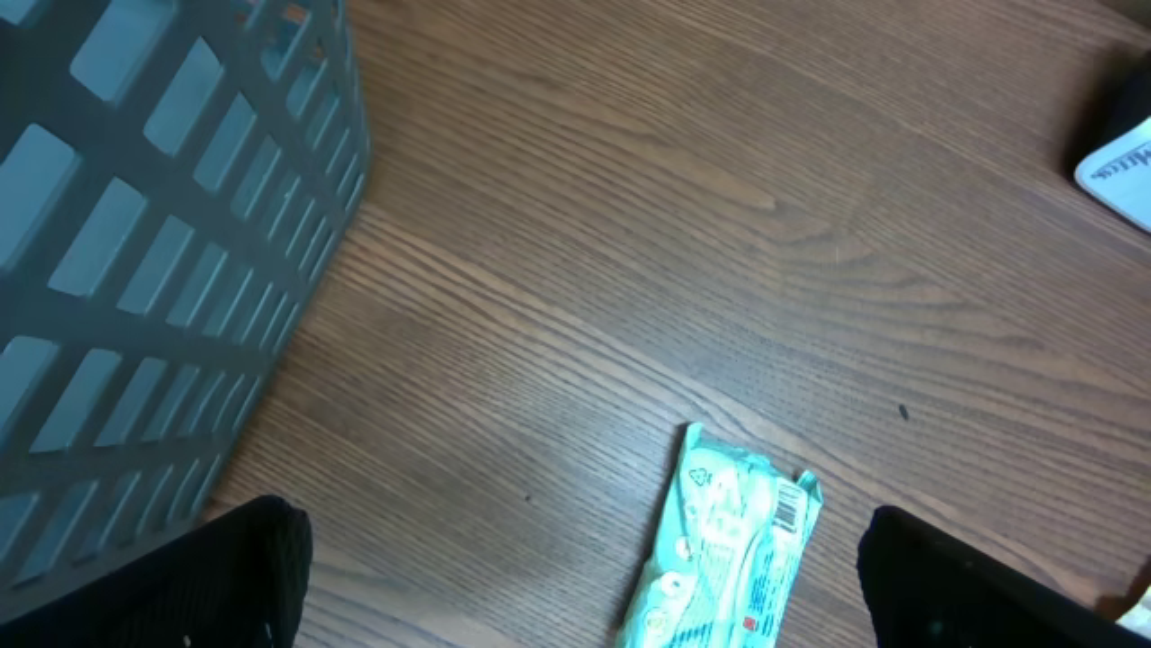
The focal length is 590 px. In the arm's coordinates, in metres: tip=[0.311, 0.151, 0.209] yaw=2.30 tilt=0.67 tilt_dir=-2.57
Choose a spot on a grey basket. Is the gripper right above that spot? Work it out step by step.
Grey basket: pixel (186, 146)
Spot straight below the gripper: (525, 472)
Gap right in the picture ≈ -0.091 m
Gap up in the picture ≈ 0.084 m
Picture right, in the arm's axes = (cos(yaw), sin(yaw)) = (cos(2.30), sin(2.30)) = (-0.666, 0.746)
Picture up, in the arm's axes = (-sin(yaw), cos(yaw)) = (-0.746, -0.666)
Move = gap right × picture right + gap up × picture up = -0.091 × (-0.666, 0.746) + 0.084 × (-0.746, -0.666) = (-0.002, -0.124) m
Goal = tip + move = (0.311, 0.151) + (-0.002, -0.124) = (0.309, 0.027) m
Length of the move = √((-0.002)² + (-0.124)²) = 0.124 m
Lined up (within 0.02 m)? 0.124 ≥ 0.02, so no
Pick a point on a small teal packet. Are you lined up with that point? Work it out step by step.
Small teal packet: pixel (738, 522)
Spot straight below the gripper: (525, 472)
Gap right in the picture ≈ 0.107 m
Gap up in the picture ≈ -0.023 m
Picture right, in the arm's axes = (cos(yaw), sin(yaw)) = (cos(2.30), sin(2.30)) = (-0.666, 0.746)
Picture up, in the arm's axes = (-sin(yaw), cos(yaw)) = (-0.746, -0.666)
Move = gap right × picture right + gap up × picture up = 0.107 × (-0.666, 0.746) + (-0.023) × (-0.746, -0.666) = (-0.054, 0.095) m
Goal = tip + move = (0.311, 0.151) + (-0.054, 0.095) = (0.257, 0.246) m
Length of the move = √((-0.054)² + 0.095²) = 0.109 m
Lined up (within 0.02 m)? 0.109 ≥ 0.02, so no
